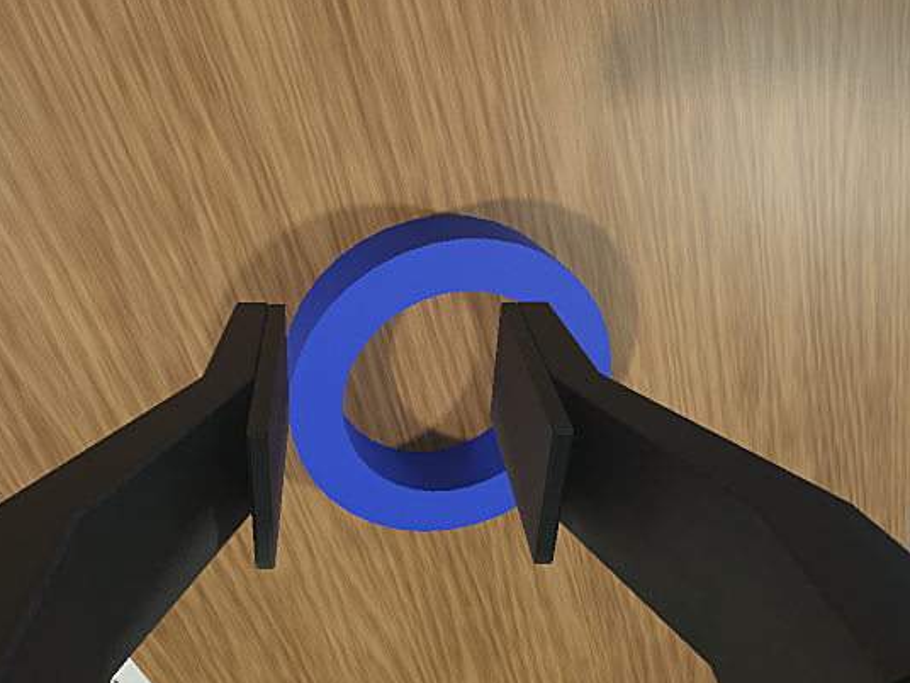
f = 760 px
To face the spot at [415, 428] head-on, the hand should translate 0.018 metres to the right and 0.109 metres down.
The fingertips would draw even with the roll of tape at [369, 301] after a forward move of 0.105 metres.
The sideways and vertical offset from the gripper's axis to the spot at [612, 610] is 0.111 metres to the right and 0.218 metres down.
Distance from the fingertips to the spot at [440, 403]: 0.166 metres.
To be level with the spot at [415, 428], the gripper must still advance 0.128 metres.
